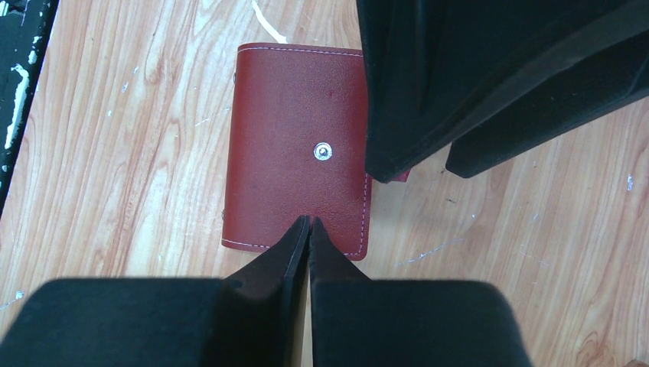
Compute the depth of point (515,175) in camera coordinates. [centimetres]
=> Approximately 20.1 centimetres
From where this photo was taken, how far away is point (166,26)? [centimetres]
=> Approximately 18.0 centimetres
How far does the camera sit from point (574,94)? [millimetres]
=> Approximately 101 millimetres
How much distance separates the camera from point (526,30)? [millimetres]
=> Approximately 63 millimetres
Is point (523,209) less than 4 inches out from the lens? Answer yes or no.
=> No
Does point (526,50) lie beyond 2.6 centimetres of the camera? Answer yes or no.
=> Yes
